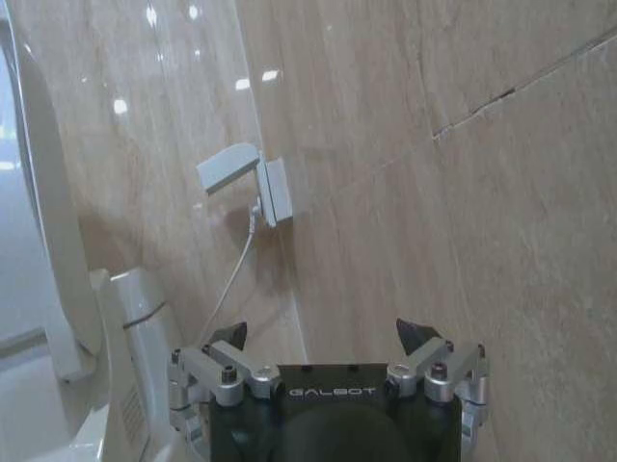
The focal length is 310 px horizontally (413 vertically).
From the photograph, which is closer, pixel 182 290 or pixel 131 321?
pixel 131 321

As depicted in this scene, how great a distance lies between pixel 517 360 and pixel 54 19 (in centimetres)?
85.7

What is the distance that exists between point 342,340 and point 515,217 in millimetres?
325

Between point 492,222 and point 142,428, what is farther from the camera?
point 142,428

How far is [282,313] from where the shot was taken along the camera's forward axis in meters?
0.69

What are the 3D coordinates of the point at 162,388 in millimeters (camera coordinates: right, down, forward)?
(-211, 165, 454)

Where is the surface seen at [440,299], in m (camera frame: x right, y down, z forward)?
(0.106, 0.038, 0.250)

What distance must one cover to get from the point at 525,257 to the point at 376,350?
0.22 m

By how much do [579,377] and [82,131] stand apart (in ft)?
2.55

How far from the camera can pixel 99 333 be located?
0.34m

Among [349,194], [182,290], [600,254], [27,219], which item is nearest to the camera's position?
[600,254]

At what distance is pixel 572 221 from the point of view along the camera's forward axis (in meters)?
0.15

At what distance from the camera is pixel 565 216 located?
0.502 feet

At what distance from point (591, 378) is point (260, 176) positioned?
0.50 m

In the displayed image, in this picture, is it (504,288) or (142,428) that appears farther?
(142,428)

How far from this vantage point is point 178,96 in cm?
68.6

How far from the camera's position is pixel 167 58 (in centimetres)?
68.7

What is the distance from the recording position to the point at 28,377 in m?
0.28

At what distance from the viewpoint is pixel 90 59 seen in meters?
0.64

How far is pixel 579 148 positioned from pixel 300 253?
1.572 feet

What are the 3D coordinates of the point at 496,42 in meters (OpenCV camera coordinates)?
(0.104, -0.080, 0.170)

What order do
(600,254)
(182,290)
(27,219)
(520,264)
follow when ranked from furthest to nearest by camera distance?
(182,290)
(27,219)
(520,264)
(600,254)

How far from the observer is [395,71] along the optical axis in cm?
25.5
